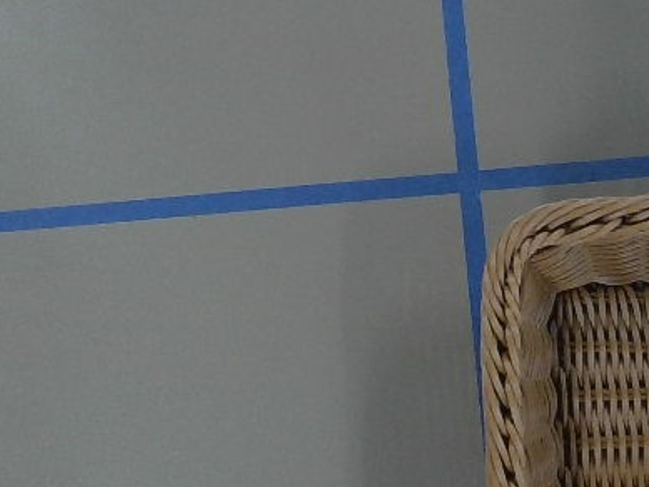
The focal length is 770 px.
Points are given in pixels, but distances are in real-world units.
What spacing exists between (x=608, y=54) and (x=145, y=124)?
232 millimetres

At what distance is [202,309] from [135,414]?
6.1 centimetres

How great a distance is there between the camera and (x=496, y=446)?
0.304m

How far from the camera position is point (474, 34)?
0.378 m

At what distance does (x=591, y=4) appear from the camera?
37.3cm

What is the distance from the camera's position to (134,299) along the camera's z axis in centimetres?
38.9

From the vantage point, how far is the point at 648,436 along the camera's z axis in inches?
13.70

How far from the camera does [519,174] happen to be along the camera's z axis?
373mm

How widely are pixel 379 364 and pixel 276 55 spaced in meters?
0.161

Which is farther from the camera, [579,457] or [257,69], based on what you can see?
[257,69]

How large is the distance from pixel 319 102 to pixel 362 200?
0.054 meters

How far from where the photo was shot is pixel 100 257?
1.282 ft

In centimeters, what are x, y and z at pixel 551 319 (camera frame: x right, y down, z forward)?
(10.5, 3.5, 35.8)

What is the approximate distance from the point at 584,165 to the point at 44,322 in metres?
0.277

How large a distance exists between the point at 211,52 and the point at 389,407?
19.7cm

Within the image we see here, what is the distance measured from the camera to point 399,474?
373 millimetres

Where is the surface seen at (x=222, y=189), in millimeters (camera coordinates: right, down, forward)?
(-51, -27, 386)

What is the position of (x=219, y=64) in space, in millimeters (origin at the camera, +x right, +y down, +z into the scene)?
(-53, -90, 389)

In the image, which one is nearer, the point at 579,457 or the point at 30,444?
the point at 579,457

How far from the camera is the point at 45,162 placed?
1.297 feet
